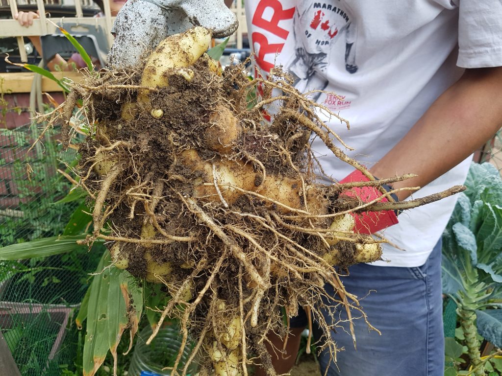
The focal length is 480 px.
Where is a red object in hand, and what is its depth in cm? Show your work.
Location: (367, 196)
Opposite edges: (351, 173), (381, 229)
Apparent span = √((381 − 351)² + (229 − 173)²) = 64 px
Physical span ≈ 9.5 cm
Distance = focal length × physical span / apparent span = 480 × 9.5 / 64 = 71.2 cm
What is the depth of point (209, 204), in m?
0.64
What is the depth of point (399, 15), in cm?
69.3
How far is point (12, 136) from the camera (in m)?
0.98
